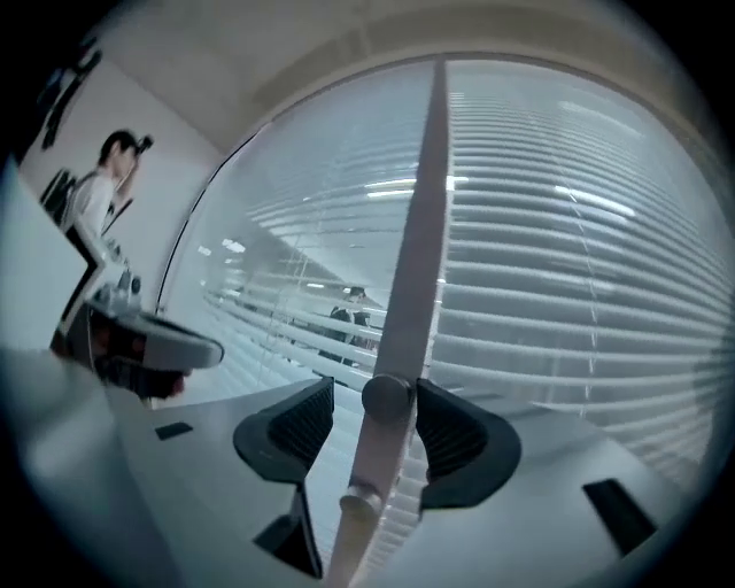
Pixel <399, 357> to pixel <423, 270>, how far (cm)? About 6.3 centimeters.
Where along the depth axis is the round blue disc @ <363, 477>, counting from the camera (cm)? Round blue disc not found.
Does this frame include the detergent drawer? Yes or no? No.
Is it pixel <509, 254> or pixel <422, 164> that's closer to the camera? Pixel <509, 254>.
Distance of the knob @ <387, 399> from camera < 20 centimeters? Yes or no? Yes.
